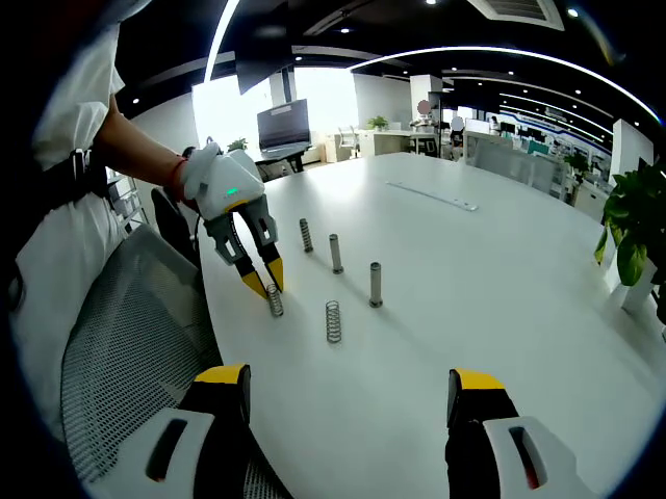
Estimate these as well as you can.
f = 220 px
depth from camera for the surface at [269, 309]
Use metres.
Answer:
approx. 0.273 metres
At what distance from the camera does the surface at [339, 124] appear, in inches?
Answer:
approx. 168.7 inches
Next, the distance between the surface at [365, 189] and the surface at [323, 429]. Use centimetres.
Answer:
approx. 59.7 centimetres
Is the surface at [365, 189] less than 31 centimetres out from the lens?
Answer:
no
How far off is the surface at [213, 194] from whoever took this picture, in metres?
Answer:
approx. 0.177 metres
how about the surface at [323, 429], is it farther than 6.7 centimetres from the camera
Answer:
yes
